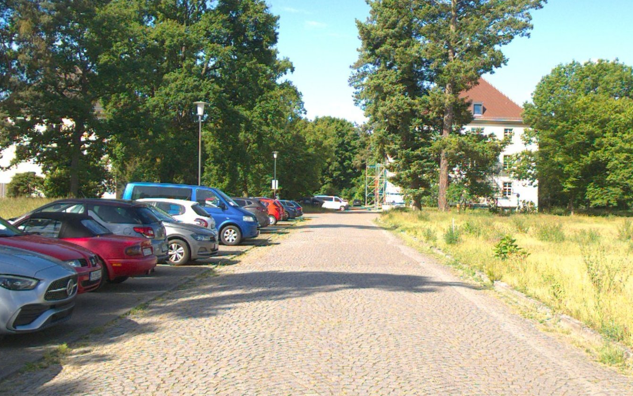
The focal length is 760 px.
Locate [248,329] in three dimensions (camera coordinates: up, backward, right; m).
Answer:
(-1.46, -9.02, -0.79)

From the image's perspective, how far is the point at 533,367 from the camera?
697 cm

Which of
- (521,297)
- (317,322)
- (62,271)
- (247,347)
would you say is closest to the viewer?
(247,347)

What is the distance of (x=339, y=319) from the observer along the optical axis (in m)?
9.65

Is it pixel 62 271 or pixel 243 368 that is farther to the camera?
pixel 62 271

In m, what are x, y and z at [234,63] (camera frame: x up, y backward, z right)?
(12.32, -74.05, -7.89)

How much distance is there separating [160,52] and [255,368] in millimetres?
77008

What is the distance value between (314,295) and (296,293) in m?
0.40

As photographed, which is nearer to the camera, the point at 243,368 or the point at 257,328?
the point at 243,368

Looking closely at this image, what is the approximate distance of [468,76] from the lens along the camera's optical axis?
200 ft

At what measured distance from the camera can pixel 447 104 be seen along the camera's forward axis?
218 feet

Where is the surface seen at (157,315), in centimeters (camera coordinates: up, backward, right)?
(-152, -1052, -216)

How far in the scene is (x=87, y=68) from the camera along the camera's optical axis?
63.9 meters

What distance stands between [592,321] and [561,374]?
2891 mm

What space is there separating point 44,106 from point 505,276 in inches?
1715

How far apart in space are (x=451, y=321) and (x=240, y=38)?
70.5m

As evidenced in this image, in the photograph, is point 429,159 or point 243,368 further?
point 429,159

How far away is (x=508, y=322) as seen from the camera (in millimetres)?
9779

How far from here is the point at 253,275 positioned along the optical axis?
1559 cm

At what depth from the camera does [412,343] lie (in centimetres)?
810

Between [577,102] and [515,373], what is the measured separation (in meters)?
68.0

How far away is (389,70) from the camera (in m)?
69.6

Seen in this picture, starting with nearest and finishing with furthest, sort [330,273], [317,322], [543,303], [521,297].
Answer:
[317,322] < [543,303] < [521,297] < [330,273]
